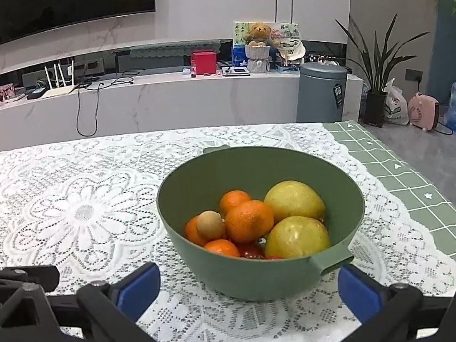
vertically in the picture, does the grey bin at x=322, y=82 go down or up to reach the green bowl at x=193, y=189?
=> Down.
Does the width of the yellow fruit at x=209, y=221 fall short of 6 centimeters? (Y/N)
=> Y.
Thinking about the yellow fruit at x=209, y=221, would the grey bin at x=322, y=82 need to go farther away from the camera or closer to the camera to end up in the same spot?
=> Closer.
relative to the grey bin at x=322, y=82, is the yellow fruit at x=209, y=221 down or up in the photo
=> Down.
In terms of the image's left and right, which way does the grey bin at x=322, y=82 go to reach the yellow fruit at x=209, y=221?
=> Left.
In the picture, would the green bowl at x=193, y=189 be moved right or left to get to the grey bin at x=322, y=82?
=> Right.
Toward the green bowl at x=193, y=189: does the grey bin at x=322, y=82 go closer to the camera or farther from the camera?
=> Closer.
